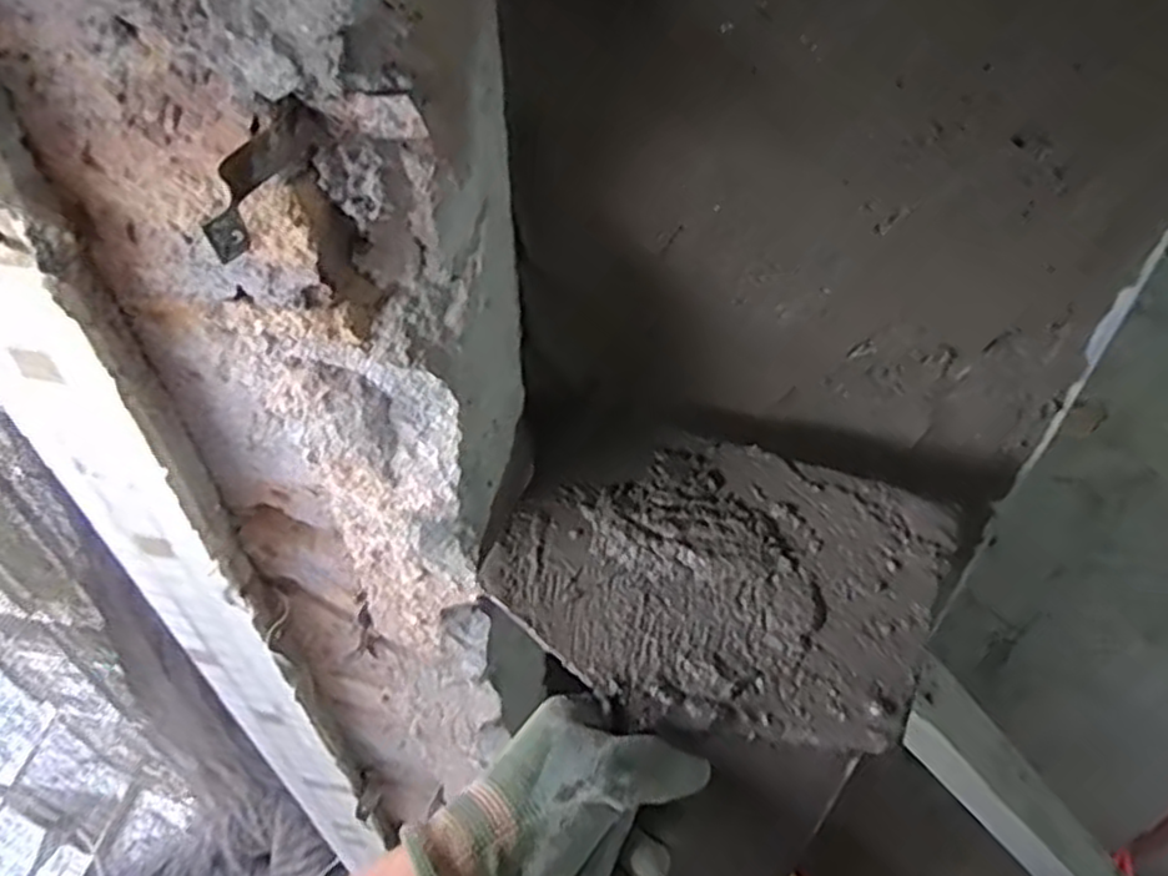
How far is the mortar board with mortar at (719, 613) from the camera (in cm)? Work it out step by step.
Endpoints: (481, 569), (948, 569)
Real size ≈ 26.5 cm
Size in pixels = 948 − 481 = 467 px
Focal length ≈ 870 px
Depth = focal length × real size ÷ size in pixels = 870 × 26.5 ÷ 467 = 49.4 cm
